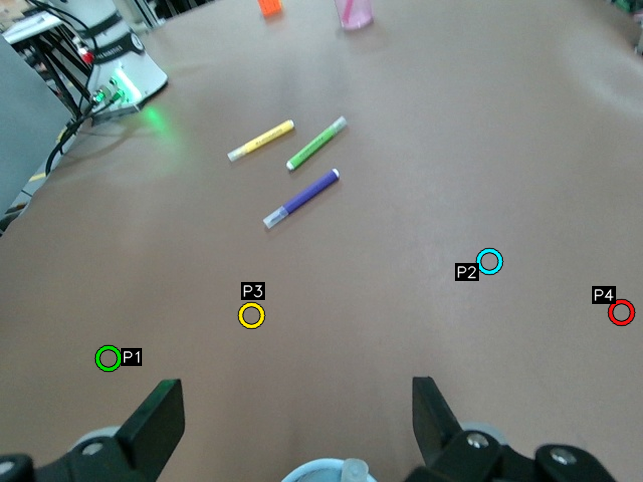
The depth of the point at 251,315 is four hundred seventy-one millimetres.
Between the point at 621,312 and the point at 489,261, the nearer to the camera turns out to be the point at 621,312.
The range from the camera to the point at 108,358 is four hundred ninety-seven millimetres.
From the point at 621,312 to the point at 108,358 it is five hundred seventy-one millimetres.
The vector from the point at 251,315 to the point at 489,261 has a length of two hundred eighty millimetres.
